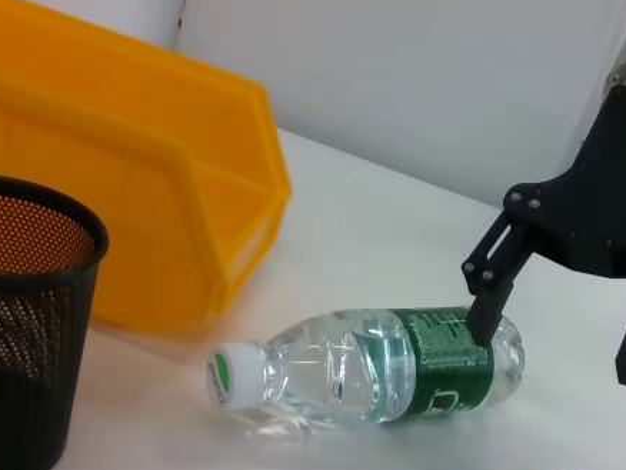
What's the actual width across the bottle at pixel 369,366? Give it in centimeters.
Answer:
Close to 5.9 cm.
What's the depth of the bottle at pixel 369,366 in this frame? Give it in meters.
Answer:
Somewhere near 0.432 m.
